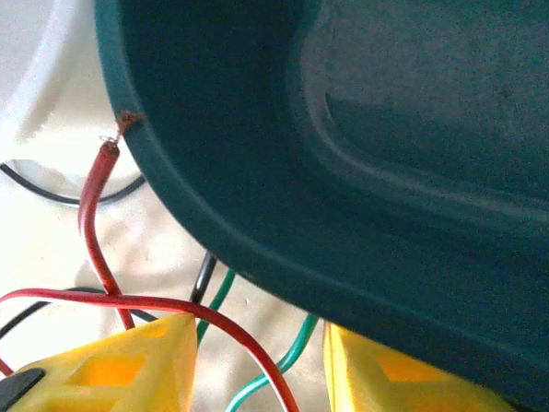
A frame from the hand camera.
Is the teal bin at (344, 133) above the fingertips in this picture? Yes
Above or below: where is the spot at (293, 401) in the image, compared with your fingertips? Below
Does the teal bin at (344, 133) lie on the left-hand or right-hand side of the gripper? Right
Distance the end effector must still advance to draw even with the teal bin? 3.4 cm
